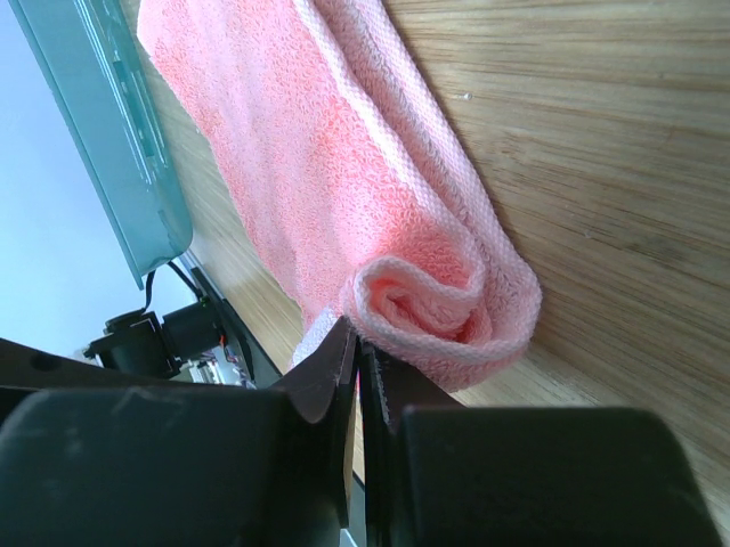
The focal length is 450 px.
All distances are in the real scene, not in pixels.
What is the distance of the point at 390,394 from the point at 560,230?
48 millimetres

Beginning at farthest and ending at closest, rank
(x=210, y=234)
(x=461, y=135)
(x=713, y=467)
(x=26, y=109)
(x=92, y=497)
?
(x=26, y=109) → (x=210, y=234) → (x=461, y=135) → (x=713, y=467) → (x=92, y=497)

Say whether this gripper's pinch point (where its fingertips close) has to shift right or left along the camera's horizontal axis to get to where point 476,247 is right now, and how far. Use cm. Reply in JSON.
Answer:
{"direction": "right", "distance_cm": 3.0}

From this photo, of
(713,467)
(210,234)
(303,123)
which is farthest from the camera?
(210,234)

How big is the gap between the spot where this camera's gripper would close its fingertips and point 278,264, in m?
0.071

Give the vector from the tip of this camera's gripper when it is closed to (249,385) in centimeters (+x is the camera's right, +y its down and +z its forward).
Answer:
(-14.3, 12.2, 40.4)

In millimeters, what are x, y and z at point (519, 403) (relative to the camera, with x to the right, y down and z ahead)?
(43, 37, 125)

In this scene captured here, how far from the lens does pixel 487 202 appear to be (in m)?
0.106

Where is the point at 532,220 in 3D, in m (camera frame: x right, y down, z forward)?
(0.036, -0.011, 0.097)

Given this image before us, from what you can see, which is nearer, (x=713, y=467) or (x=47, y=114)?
(x=713, y=467)

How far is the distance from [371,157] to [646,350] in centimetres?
8.0

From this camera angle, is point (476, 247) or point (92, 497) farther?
point (476, 247)

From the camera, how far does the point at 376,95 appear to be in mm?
120

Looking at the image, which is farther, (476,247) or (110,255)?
(110,255)

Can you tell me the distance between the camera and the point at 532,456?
0.103 ft

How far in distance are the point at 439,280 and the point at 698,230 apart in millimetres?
60

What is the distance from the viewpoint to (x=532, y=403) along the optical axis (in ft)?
0.396

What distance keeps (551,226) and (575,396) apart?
0.140 feet

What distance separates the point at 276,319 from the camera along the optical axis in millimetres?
344

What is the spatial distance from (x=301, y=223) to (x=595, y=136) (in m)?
0.114

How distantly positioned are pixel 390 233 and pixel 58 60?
36.2 cm

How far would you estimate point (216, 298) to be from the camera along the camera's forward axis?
0.552 metres

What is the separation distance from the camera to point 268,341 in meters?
0.402

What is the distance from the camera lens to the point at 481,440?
3.2 cm

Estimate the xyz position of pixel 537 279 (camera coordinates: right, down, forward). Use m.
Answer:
(0.039, 0.002, 0.102)

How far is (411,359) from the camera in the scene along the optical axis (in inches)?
4.19

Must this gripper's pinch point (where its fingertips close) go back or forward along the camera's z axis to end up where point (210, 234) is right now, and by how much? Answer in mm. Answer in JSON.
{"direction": "forward", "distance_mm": 297}
